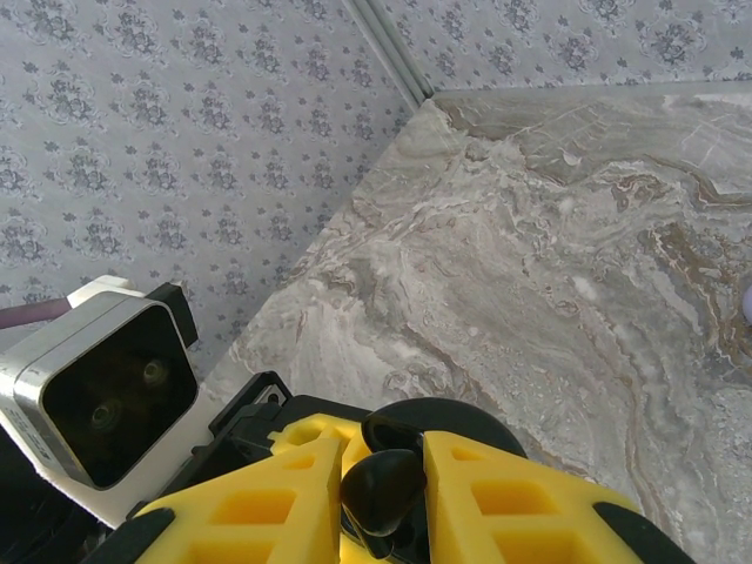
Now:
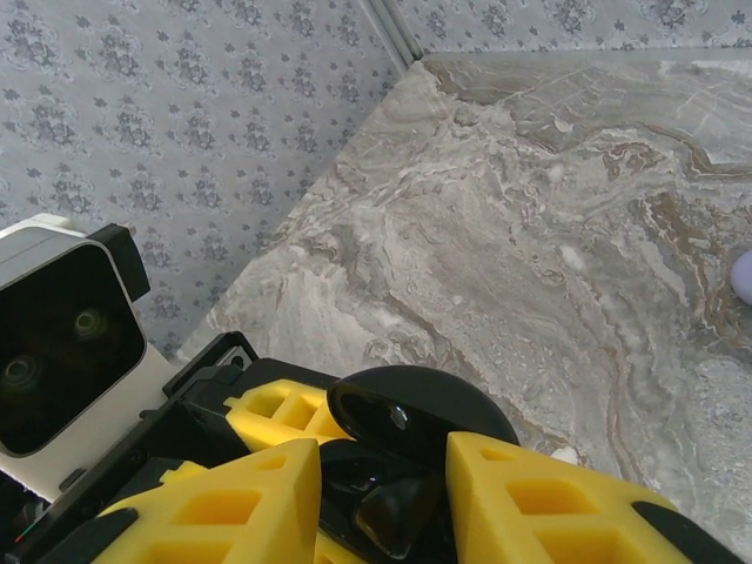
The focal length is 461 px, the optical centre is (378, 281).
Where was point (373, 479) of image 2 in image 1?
moved
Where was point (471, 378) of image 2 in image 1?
[489, 409]
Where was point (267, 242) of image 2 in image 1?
[286, 276]
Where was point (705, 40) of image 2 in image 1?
[706, 74]
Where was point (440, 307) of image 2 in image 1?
[456, 338]
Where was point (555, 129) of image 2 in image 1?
[563, 163]
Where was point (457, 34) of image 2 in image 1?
[466, 73]
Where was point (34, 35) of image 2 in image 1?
[73, 93]
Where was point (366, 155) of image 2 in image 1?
[380, 190]
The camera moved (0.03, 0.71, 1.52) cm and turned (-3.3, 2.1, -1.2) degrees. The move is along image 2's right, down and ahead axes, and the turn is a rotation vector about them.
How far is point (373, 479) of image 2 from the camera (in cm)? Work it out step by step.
Match in image 1: it moved, so can't triangulate
Depth ~ 10.6 cm
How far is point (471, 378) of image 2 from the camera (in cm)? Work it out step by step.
Match in image 1: (489, 409)
Lens distortion: small
Corrected for the turn = (489, 409) rotated by (3.3, -2.1, 1.2) degrees = (467, 382)
Disparity in x = 467 - 471 = -4 px, too small to triangulate
Depth ~ 40.8 cm
